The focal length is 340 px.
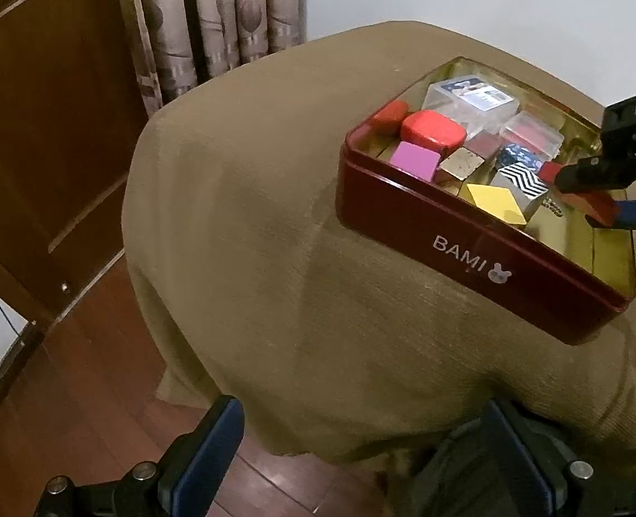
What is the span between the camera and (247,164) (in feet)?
0.79

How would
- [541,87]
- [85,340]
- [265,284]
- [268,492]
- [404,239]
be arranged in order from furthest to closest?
[85,340] > [268,492] > [541,87] > [265,284] > [404,239]

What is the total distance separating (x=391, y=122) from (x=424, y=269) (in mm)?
112

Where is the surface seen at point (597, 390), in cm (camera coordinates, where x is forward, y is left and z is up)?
(13.9, -16.2, -7.2)

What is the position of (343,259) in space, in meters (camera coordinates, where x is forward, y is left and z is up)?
(0.201, -0.015, 0.000)

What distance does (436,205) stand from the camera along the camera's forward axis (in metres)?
0.15

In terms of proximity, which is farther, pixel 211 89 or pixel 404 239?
pixel 211 89

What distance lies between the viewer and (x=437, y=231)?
0.532 feet

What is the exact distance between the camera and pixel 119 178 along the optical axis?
0.81 meters

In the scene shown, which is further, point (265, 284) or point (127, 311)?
point (127, 311)

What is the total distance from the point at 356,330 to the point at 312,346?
43 mm

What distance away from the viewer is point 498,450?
77 millimetres

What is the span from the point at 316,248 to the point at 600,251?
19.6 centimetres

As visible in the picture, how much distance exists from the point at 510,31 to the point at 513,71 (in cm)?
13.8

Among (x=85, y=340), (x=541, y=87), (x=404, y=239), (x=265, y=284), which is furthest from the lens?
(x=85, y=340)

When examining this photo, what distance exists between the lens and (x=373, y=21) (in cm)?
64.5

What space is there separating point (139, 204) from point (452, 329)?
12.92 inches

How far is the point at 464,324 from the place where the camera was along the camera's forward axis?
173 millimetres

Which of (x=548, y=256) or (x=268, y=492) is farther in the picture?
(x=268, y=492)

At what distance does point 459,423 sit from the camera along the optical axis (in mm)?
212

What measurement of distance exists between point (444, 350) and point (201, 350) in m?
0.24

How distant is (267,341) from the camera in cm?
26.4

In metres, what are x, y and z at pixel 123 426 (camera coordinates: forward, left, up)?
(0.639, 0.474, -0.366)
